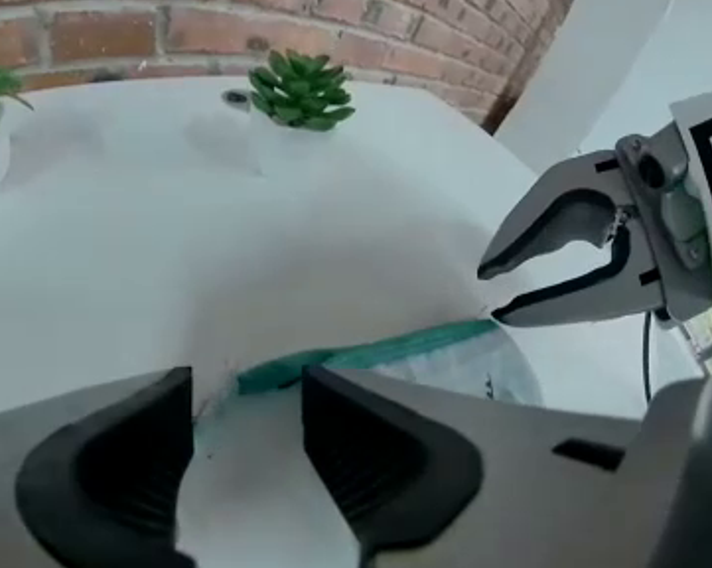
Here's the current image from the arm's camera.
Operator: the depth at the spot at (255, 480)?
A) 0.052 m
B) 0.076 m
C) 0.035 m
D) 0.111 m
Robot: D)
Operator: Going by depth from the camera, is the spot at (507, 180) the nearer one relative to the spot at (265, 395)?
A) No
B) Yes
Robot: A)
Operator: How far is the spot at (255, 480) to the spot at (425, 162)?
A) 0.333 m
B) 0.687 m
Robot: A)
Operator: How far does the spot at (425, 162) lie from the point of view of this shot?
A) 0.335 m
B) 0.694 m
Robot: A)
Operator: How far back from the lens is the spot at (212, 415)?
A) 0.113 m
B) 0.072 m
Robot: A)
